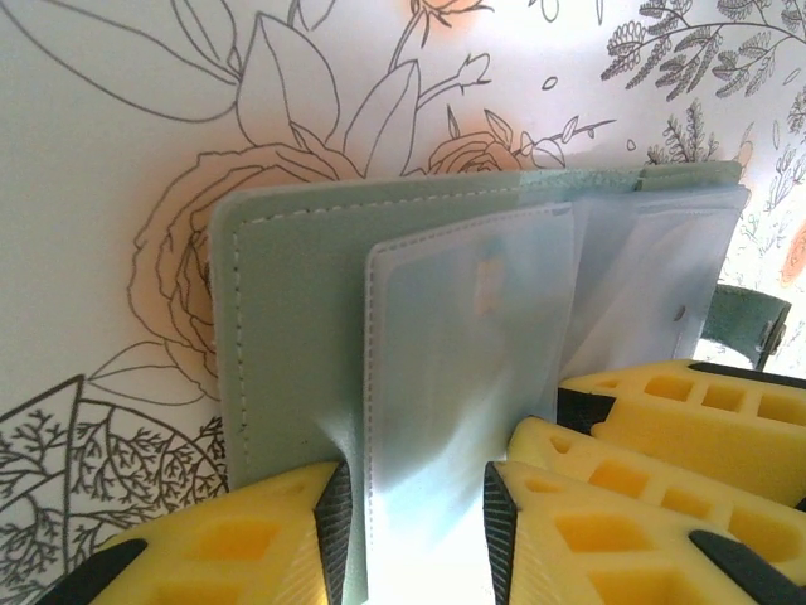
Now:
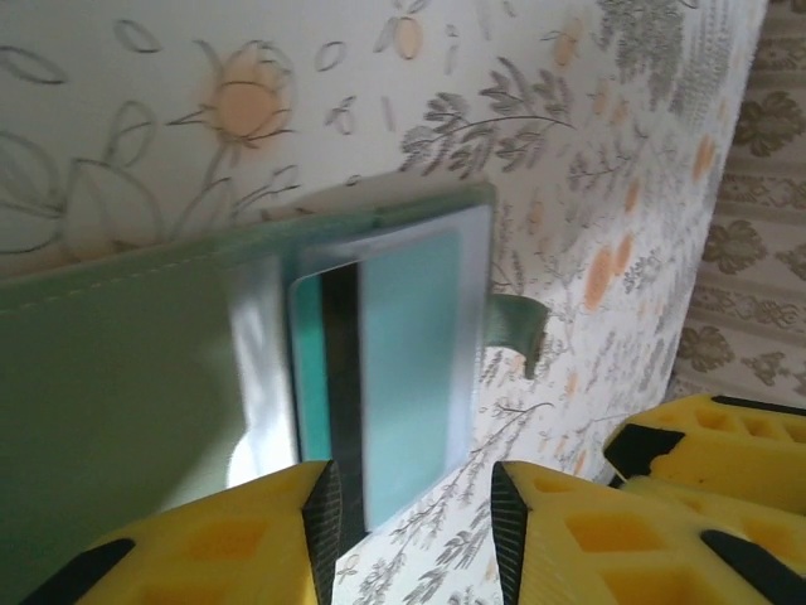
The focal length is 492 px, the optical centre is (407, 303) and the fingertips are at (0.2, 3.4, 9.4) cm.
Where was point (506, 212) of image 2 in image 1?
[710, 150]
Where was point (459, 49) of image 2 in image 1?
out of view
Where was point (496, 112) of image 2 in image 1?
[723, 14]
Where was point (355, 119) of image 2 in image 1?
[560, 3]
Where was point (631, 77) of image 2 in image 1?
out of view
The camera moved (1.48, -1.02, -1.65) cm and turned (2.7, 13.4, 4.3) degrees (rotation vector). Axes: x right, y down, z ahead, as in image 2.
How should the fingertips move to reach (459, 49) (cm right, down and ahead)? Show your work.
In image 1: out of view, so can't triangulate
Estimated depth ≈ 13.5 cm
Right of the camera = (x − centre x) × depth ÷ focal length = (459 − 407) × 13.5 ÷ 492 = 1.4 cm
Down from the camera = (y − centre y) × depth ÷ focal length = (49 − 303) × 13.5 ÷ 492 = -7.0 cm
Offset = (right, down, depth) − fingertips = (1.4, -7.0, 13.5) − (0.2, 3.4, 9.4) = (1.2, -10.4, 4.1) cm
Between the fingers? no
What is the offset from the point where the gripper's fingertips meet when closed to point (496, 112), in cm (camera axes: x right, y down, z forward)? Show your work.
In image 1: (723, 14)
Lens distortion: small
With the camera's turn undone = (723, 14) rotated by (-2.7, -13.4, -4.3) degrees = (556, 56)
Disparity in x = 556 − 496 = 60 px
Pixels from centre = 556 − 407 = 149 px
Depth = (focal length × move right − pixels from centre × move ahead) ÷ disparity = (492 × 1.48 − 149 × (-1.65)) ÷ 60 = (728.16 − (-245.85)) ÷ 60 = 974.01 ÷ 60 = 16.2 cm
Right of the camera = (x − centre x) × depth ÷ focal length = (496 − 407) × 16.2 ÷ 492 = 2.9 cm
Down from the camera = (y − centre y) × depth ÷ focal length = (112 − 303) × 16.2 ÷ 492 = -6.3 cm
Offset = (right, down, depth) − fingertips = (2.9, -6.3, 16.2) − (0.2, 3.4, 9.4) = (2.7, -9.7, 6.8) cm
Between the fingers? no
